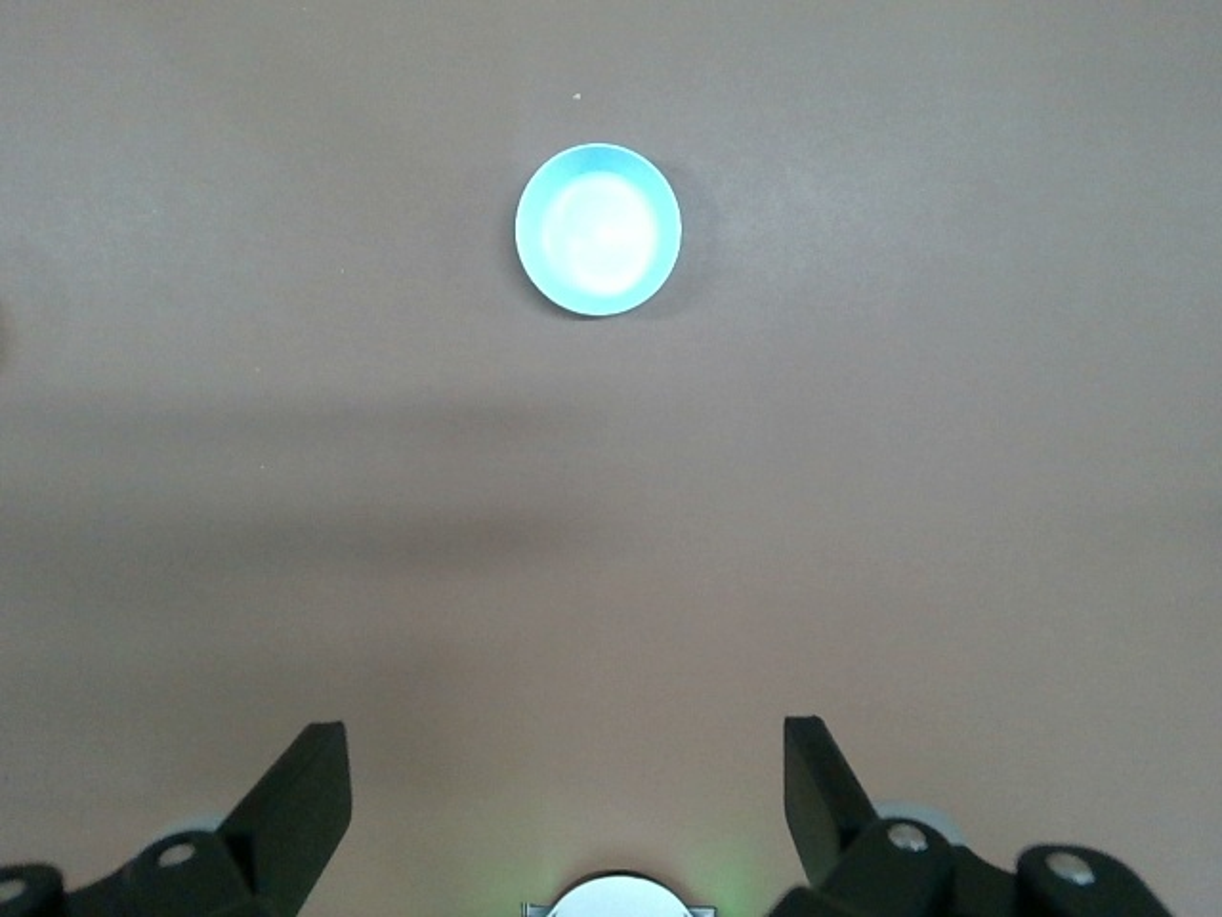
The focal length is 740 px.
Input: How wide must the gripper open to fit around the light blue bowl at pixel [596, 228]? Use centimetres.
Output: 12.6 centimetres
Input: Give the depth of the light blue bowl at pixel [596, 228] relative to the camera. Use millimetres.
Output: 572 millimetres
